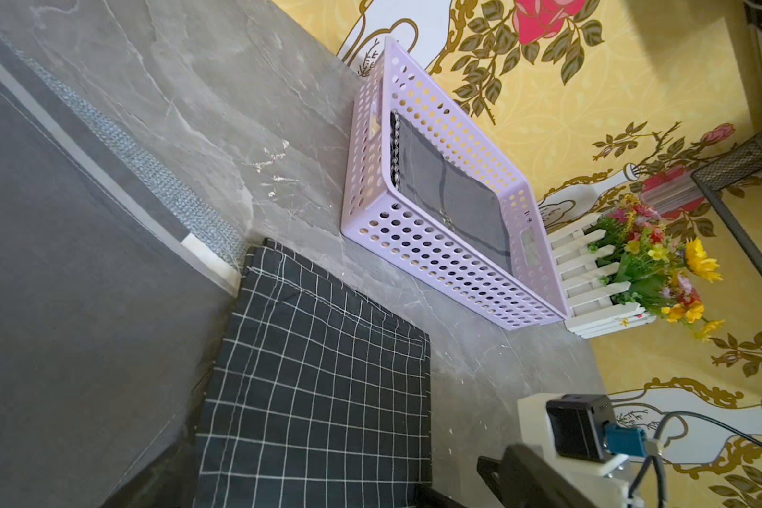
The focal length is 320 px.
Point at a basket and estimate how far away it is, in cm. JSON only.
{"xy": [521, 298], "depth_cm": 39.3}
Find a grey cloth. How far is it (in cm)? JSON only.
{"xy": [429, 181], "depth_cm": 42.0}
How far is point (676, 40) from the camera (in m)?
0.479
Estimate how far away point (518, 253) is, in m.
0.513
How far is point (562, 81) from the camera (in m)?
0.532
